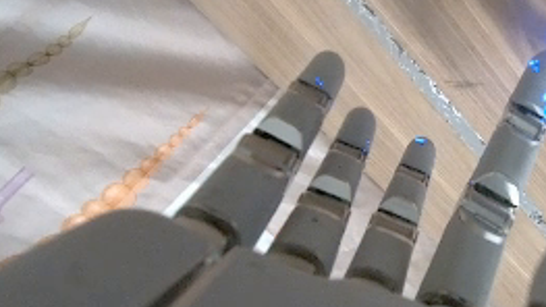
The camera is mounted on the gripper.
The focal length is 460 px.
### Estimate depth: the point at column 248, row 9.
approximately 36.7 cm

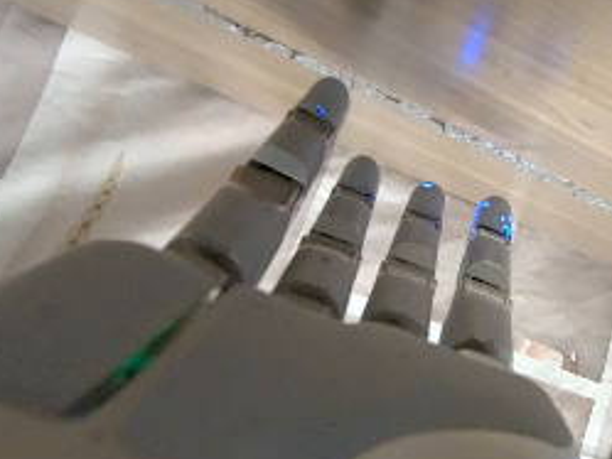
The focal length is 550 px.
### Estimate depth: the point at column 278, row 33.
approximately 20.4 cm

